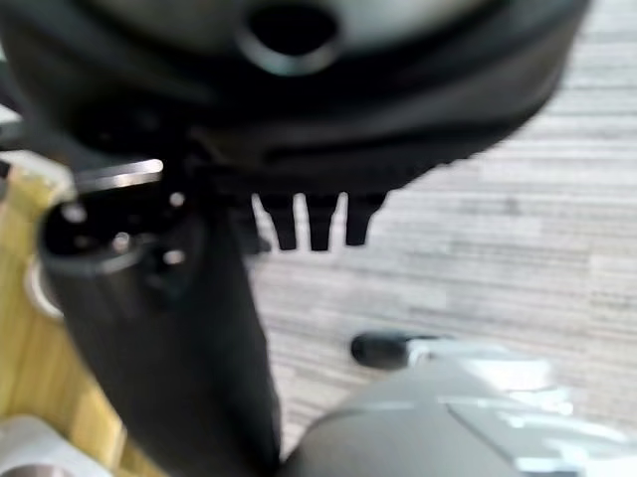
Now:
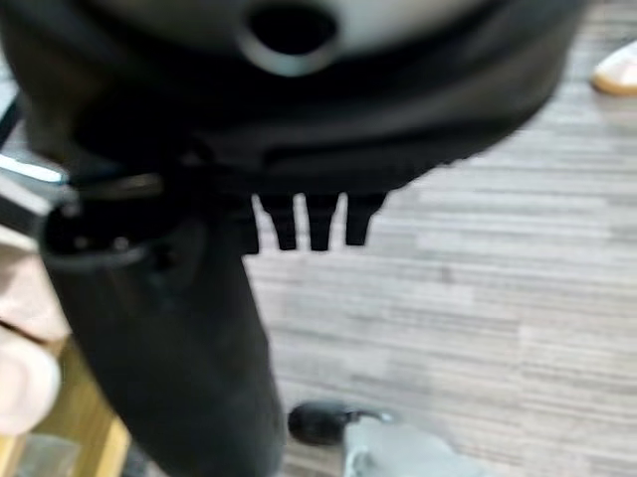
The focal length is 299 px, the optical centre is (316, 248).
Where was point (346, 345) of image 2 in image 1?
[405, 279]
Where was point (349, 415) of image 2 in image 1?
[411, 341]
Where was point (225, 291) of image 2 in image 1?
on the gripper
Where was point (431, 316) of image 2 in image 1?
[493, 249]
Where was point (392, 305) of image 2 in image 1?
[452, 240]
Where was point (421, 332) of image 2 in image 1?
[482, 265]
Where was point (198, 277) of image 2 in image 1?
on the gripper
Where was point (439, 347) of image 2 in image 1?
[501, 279]
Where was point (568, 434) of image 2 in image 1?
[636, 359]
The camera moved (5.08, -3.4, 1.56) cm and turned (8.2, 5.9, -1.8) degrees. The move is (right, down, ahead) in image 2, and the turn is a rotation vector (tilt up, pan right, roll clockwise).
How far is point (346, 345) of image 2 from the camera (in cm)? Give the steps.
Same point in image 1: (405, 279)
Lens distortion: small
With the camera's turn undone = (405, 279) rotated by (-8.2, -5.9, 1.8) degrees = (372, 324)
Disparity in x = 372 - 346 = 26 px
Pixels from centre = 372 - 316 = 56 px
Depth = (focal length · move right - pixels from centre · move ahead) / disparity = (299 · 5.08 - 56 · 1.56) / 26 = (1518.92 - 87.36) / 26 = 1431.56 / 26 = 55.1 cm
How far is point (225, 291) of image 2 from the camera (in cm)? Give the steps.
Same point in image 1: it moves with the camera, so can't triangulate
Depth by eye ≈ 6.8 cm
